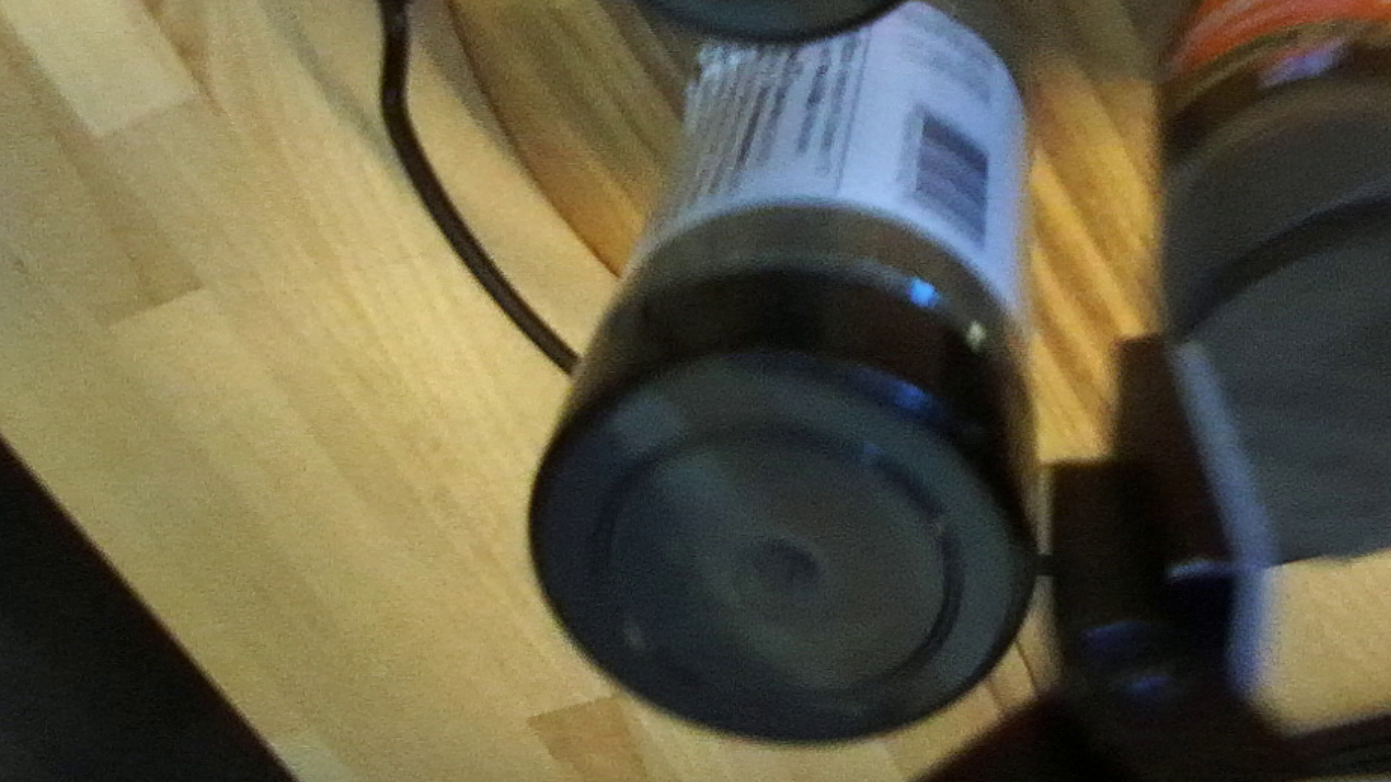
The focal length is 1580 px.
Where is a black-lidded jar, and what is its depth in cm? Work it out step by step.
Location: (782, 474)
Edge pixels: (582, 365), (1016, 355)
Apparent size = sqrt((1016 - 582)^2 + (365 - 355)^2) = 434 px
True size: about 4.8 cm
Depth = focal length * true size / apparent size = 1580 * 4.8 / 434 = 17.5 cm
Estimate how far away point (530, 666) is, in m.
0.397
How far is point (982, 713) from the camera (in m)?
0.392
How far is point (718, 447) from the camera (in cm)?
16.4
